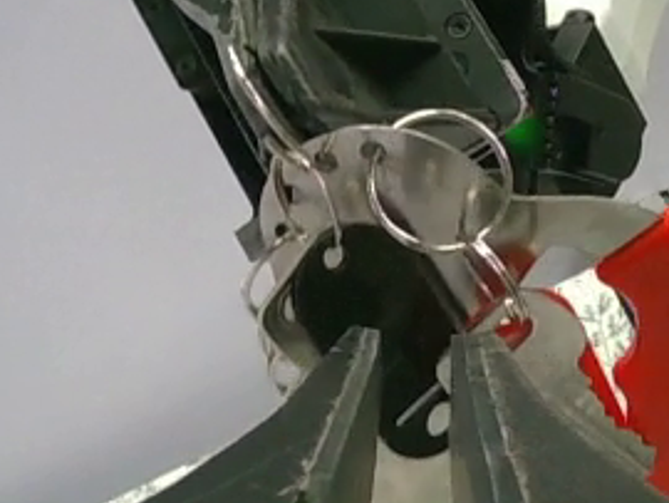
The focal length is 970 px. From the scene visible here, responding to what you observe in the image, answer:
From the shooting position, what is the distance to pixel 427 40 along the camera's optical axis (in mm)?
212

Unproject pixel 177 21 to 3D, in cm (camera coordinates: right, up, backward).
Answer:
(-3.8, 5.6, -23.8)

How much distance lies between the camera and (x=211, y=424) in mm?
961

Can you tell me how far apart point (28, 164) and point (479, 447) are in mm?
759

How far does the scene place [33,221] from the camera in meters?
0.831

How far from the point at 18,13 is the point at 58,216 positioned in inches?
6.89

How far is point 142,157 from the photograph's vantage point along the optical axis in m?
0.806

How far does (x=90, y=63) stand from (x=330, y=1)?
1.897 feet

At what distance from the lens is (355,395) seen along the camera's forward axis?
11.2 centimetres

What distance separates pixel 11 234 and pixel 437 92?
27.06 inches

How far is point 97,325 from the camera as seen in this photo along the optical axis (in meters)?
0.892

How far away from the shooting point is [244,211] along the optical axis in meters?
0.841

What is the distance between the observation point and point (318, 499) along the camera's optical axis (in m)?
0.082

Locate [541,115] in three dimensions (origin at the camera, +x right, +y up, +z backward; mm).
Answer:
(72, 47, -329)

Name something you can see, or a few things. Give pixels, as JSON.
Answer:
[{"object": "keys", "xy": [323, 249]}, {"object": "keyring", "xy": [499, 182]}]
